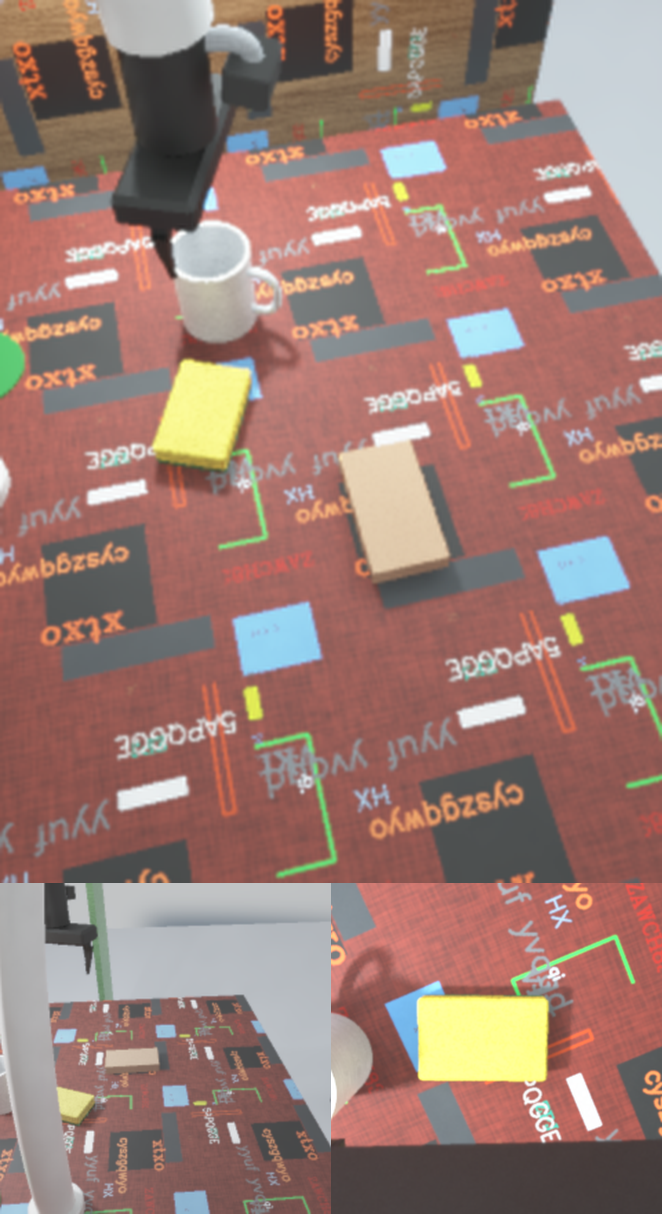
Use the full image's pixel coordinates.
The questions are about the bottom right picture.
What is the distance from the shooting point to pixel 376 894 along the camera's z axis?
406 millimetres

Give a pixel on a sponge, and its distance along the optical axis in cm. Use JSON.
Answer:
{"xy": [483, 1037], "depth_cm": 40.9}

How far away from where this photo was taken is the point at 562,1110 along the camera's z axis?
1.491ft

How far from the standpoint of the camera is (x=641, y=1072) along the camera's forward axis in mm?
445

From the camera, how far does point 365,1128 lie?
1.507ft

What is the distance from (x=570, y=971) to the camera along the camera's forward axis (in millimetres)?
422

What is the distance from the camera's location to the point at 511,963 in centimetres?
42.1

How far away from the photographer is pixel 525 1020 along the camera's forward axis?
405mm

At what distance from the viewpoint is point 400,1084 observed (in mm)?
449
